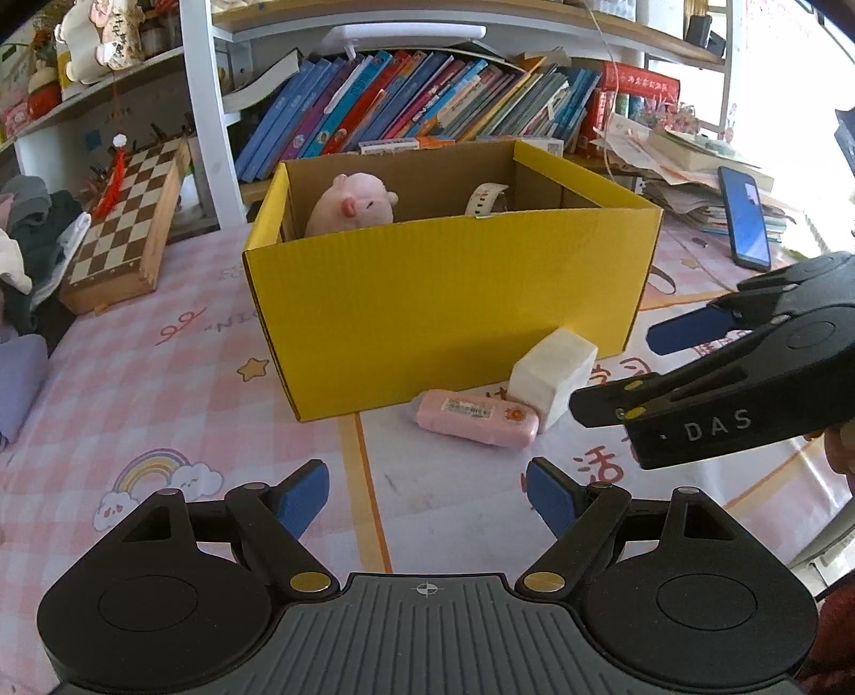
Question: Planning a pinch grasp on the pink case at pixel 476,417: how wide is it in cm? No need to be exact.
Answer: 3

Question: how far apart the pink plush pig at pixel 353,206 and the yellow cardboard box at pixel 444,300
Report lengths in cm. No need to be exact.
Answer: 13

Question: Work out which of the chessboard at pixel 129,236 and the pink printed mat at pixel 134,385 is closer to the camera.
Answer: pink printed mat

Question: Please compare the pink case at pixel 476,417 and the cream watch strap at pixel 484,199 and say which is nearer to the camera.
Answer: pink case

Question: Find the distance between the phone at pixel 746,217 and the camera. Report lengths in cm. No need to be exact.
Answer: 41

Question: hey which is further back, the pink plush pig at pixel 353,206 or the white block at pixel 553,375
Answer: pink plush pig

